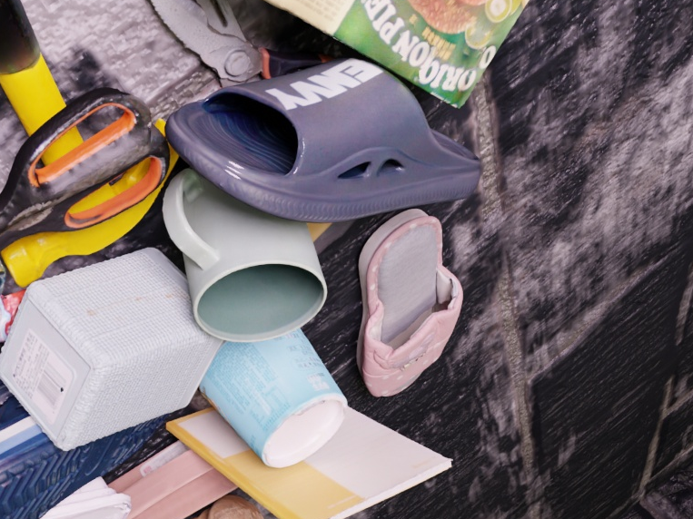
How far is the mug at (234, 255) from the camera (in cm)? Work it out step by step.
Edge pixels: (191, 169), (245, 341)
Physical size ≈ 11.5 cm
Size in pixels = √((245 − 191)² + (341 − 169)²) = 180 px
Focal length ≈ 830 px
Depth = focal length × physical size / size in pixels = 830 × 11.5 / 180 = 53.0 cm
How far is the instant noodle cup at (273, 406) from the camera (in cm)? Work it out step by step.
Edge pixels: (226, 342), (307, 458)
Physical size ≈ 11.3 cm
Size in pixels = √((307 − 226)² + (458 − 342)²) = 141 px
Depth = focal length × physical size / size in pixels = 830 × 11.3 / 141 = 66.5 cm
